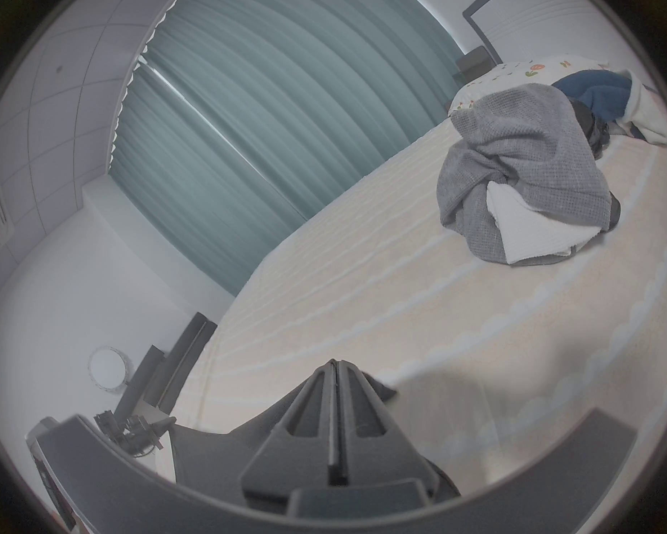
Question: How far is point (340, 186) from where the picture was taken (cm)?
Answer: 128.0cm

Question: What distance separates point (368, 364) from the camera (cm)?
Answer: 19.4cm

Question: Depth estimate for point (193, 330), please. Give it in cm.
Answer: 177.1cm

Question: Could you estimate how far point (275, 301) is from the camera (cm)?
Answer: 54.9cm

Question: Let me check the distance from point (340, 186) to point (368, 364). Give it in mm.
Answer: 1287mm

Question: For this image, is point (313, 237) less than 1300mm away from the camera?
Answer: yes

